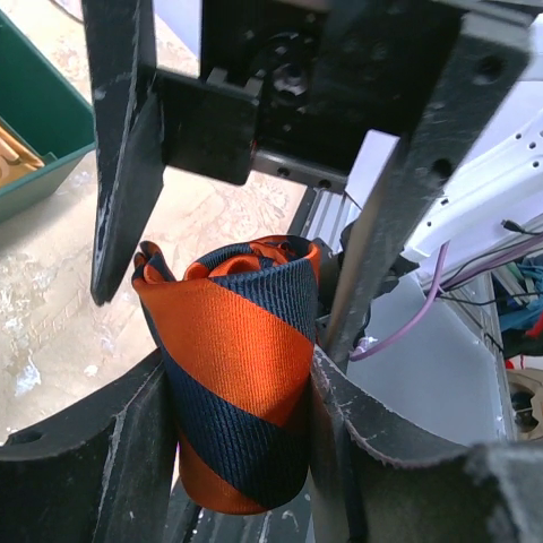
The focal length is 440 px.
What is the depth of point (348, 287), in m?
0.16
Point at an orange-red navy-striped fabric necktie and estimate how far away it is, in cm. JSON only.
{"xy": [232, 327], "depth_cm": 10.2}
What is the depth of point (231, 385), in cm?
10.4
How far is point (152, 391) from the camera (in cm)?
9.7
